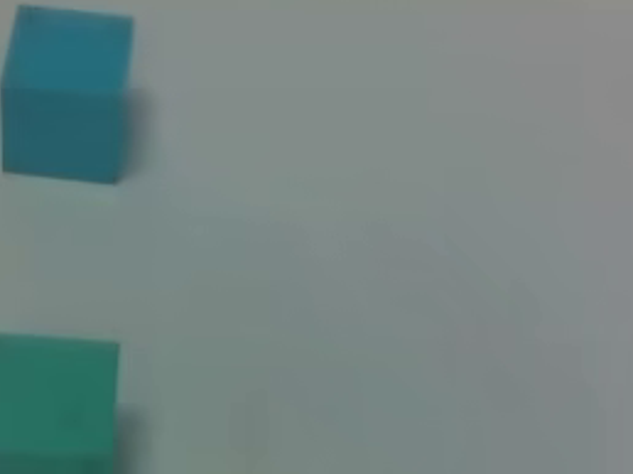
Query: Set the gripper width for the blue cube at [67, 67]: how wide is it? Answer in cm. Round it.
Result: about 4 centimeters
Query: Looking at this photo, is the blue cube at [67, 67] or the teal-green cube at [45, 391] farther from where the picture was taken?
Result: the blue cube
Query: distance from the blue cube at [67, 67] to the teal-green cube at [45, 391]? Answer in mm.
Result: about 136 millimeters
